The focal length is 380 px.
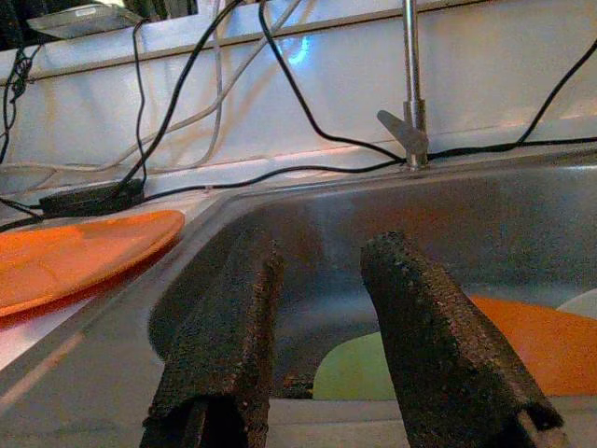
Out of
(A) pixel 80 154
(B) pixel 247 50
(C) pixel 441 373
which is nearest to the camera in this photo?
(C) pixel 441 373

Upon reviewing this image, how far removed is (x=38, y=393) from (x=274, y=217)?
32.1cm

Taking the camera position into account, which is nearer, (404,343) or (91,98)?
(404,343)

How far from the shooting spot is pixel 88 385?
0.15 m

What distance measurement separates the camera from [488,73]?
0.51 meters

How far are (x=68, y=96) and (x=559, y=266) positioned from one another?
2.351 feet

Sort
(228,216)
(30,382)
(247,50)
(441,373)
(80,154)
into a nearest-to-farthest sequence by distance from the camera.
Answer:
(441,373) < (30,382) < (228,216) < (247,50) < (80,154)

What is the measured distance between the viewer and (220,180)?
561 mm

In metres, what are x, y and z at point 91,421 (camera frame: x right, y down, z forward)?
(-0.074, 0.073, 0.131)

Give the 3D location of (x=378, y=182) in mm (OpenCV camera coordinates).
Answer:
(99, -44, 468)

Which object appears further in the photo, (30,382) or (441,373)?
(30,382)

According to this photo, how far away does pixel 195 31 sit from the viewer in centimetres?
49.0

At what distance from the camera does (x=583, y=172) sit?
416mm

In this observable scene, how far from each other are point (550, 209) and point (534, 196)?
0.02m

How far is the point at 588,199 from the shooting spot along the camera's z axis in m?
0.41

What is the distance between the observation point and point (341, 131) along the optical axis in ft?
1.77

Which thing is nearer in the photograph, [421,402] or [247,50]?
[421,402]

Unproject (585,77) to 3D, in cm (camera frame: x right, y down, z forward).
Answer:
(38.6, -18.7, 49.7)

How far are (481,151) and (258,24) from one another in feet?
1.14

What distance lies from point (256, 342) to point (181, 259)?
0.25m

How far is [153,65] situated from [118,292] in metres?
0.41

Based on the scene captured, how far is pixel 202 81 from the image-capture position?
531 millimetres

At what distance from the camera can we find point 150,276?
0.859ft
